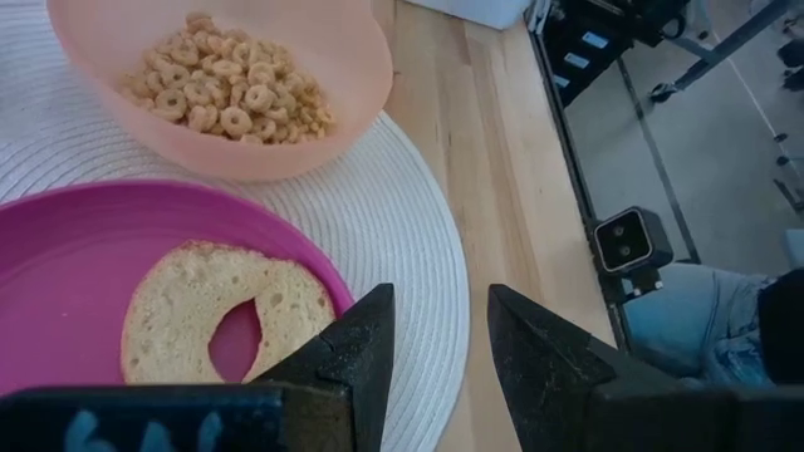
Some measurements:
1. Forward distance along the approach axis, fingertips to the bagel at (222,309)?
Close to 7.0 cm.
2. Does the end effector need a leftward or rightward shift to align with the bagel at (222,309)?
Looks like left.
